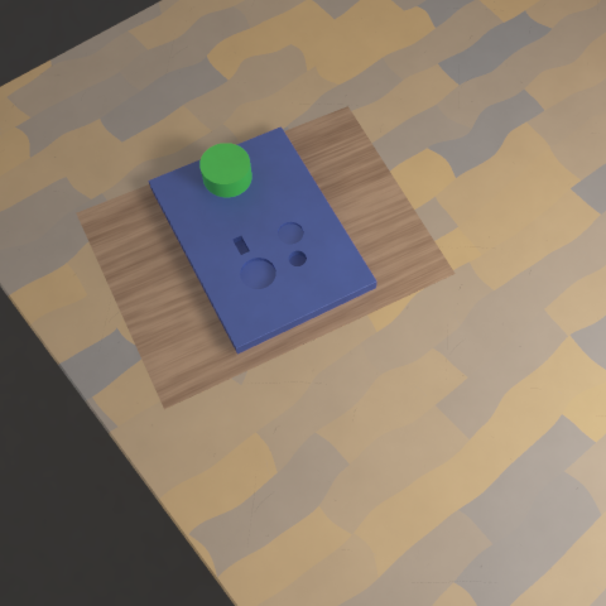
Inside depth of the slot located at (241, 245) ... 1 centimetre
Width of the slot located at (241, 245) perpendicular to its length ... 1 centimetre
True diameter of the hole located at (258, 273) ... 4 centimetres
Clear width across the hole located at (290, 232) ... 3 centimetres
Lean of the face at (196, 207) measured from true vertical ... 90°
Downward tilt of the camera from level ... 65°
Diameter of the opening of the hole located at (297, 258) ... 2 centimetres
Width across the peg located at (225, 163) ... 5 centimetres
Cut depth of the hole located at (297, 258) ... 1 centimetre
